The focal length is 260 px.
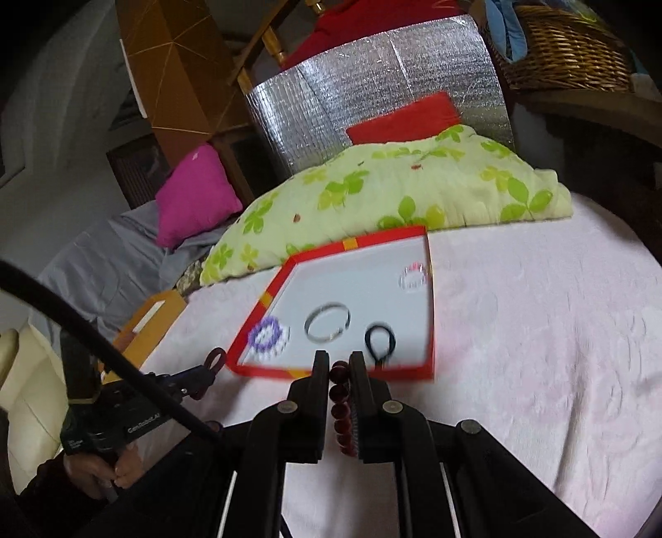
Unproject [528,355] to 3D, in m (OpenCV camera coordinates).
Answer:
(0.188, 0.062, 0.191)

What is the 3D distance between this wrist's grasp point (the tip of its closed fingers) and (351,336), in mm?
174

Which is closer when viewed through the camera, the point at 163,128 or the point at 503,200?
the point at 503,200

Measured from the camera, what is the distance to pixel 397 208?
40.9 centimetres

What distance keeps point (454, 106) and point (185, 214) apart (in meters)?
1.06

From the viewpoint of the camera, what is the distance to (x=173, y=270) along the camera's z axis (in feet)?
2.37

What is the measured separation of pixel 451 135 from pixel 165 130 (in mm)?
1220

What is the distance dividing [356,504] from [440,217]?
418 millimetres

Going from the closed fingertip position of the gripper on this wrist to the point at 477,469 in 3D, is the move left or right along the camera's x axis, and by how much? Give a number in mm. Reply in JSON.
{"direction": "right", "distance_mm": 37}

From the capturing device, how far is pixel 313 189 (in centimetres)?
52.5

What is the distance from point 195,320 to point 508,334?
0.60 m

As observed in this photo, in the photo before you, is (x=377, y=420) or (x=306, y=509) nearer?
(x=377, y=420)

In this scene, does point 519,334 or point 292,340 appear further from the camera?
point 292,340

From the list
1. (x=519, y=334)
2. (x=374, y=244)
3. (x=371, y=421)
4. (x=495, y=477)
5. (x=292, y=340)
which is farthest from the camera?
(x=374, y=244)

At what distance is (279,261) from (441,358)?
1.358 ft

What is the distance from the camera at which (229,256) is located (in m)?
0.61

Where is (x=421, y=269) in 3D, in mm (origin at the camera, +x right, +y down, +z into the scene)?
(122, -31, 347)

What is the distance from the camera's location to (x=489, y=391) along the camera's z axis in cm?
18.4

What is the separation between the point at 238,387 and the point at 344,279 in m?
0.23

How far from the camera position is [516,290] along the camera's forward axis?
0.25 m

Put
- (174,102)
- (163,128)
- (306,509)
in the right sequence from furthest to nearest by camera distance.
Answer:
(163,128), (174,102), (306,509)

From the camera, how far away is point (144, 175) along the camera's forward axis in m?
3.16

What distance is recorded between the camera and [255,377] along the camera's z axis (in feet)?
1.02

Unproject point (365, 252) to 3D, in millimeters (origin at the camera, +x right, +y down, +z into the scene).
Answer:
(53, -69, 440)

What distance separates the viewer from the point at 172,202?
0.81 metres

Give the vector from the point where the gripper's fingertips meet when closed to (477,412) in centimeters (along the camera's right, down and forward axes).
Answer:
(11.9, 6.6, 4.4)

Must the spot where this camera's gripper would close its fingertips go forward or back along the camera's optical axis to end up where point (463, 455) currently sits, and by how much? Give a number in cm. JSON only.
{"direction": "back", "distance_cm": 7.4}
